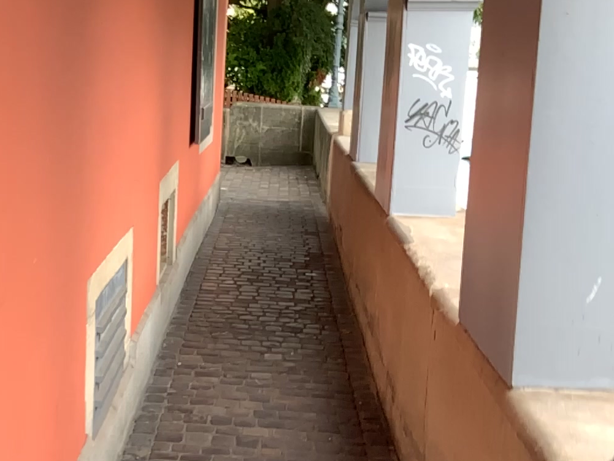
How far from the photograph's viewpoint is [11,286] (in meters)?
1.80

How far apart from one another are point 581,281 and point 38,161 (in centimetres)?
116

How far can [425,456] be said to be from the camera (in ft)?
9.78

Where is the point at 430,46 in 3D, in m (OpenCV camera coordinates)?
(0.52, -0.78, 4.29)

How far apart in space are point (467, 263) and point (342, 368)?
2.04 meters

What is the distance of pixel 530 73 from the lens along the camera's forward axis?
2.10 meters

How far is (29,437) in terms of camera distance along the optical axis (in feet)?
6.47

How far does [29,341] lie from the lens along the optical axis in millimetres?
1946

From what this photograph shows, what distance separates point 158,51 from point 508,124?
7.62 ft

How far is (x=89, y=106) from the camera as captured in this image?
8.41 ft

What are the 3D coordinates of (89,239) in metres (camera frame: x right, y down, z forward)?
(-0.60, 0.03, 2.67)

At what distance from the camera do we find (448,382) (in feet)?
8.95

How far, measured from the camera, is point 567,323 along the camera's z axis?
212cm

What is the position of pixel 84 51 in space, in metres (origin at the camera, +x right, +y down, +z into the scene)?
(-0.56, -0.45, 2.46)

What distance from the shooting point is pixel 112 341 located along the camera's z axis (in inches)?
125
